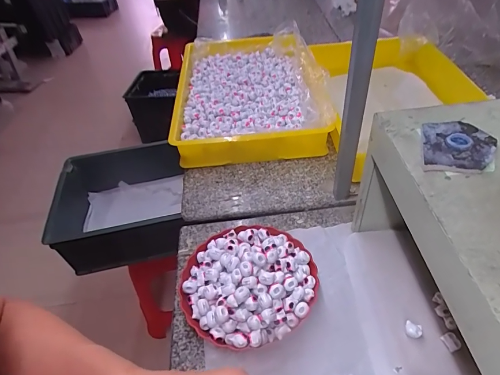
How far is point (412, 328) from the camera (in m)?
0.53
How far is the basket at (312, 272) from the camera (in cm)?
59.9
